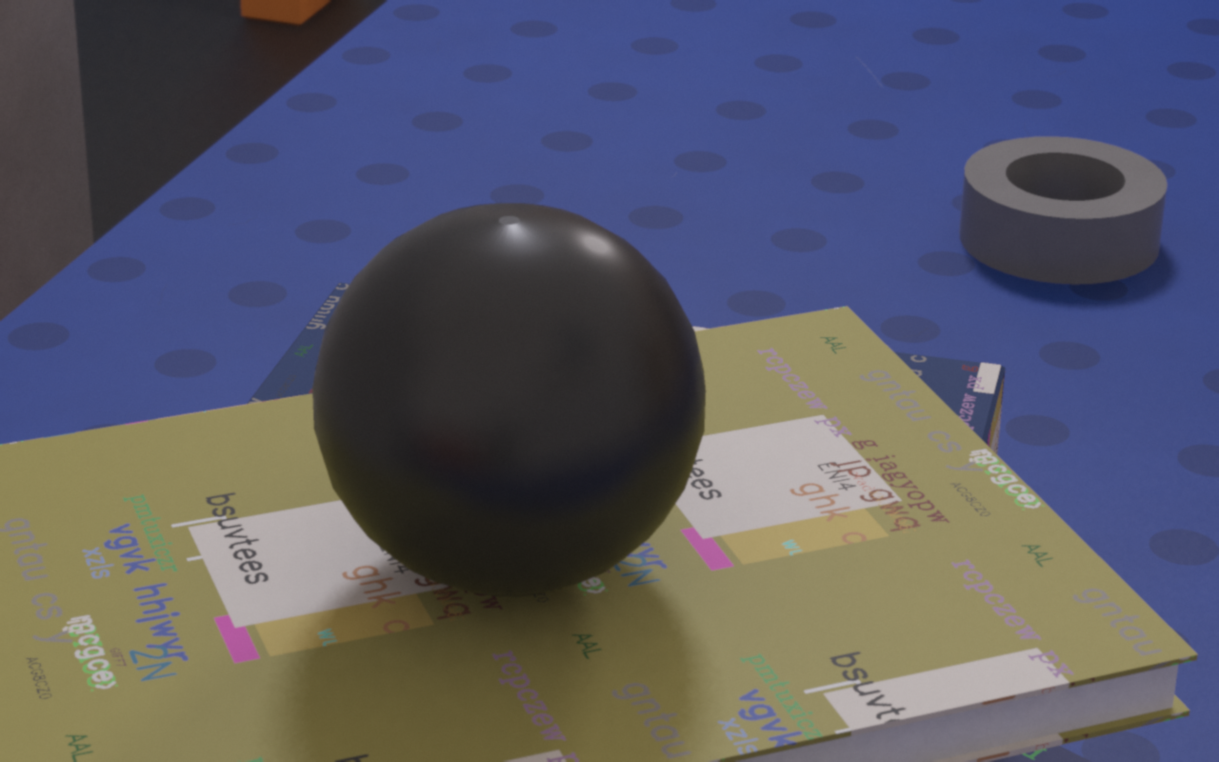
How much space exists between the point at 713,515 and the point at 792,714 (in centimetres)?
5.3

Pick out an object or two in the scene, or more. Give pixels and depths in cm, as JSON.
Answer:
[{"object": "ball", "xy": [509, 399], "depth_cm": 36.6}]

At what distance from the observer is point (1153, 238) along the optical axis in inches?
28.54

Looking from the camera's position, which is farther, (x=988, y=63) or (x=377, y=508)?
(x=988, y=63)

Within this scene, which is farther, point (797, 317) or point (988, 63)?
point (988, 63)

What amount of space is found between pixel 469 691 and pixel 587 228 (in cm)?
6.7

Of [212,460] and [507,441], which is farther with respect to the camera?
[212,460]

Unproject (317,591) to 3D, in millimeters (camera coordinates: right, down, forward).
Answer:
(-43, 31, 401)

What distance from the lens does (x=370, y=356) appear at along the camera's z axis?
37.3 centimetres

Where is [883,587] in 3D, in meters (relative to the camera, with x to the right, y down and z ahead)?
(0.041, 0.031, 0.404)

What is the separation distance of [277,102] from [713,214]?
0.149m

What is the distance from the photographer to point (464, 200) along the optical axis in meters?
0.759

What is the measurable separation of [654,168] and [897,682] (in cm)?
41.2

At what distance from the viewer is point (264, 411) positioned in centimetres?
44.9

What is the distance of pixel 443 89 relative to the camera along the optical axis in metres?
0.830

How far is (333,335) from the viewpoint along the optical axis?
15.08 inches

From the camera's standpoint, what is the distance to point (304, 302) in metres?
0.702

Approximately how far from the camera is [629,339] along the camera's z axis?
37.3cm
